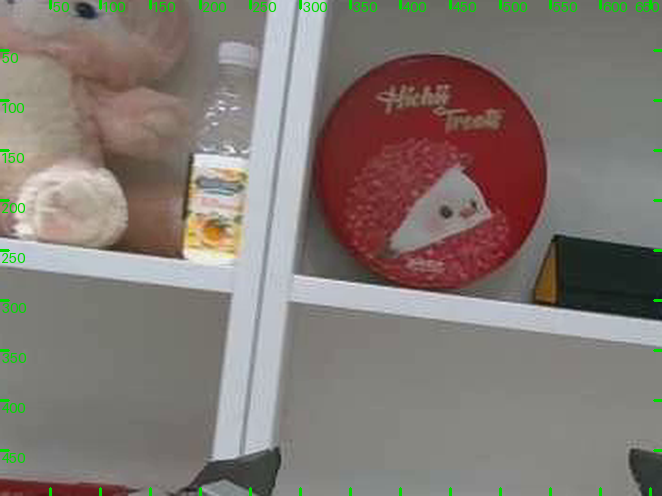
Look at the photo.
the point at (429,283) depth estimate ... 674 mm
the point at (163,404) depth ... 746 mm
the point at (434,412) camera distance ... 750 mm
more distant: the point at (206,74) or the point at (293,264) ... the point at (206,74)
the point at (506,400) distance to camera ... 751 mm
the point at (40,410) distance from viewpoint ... 743 mm
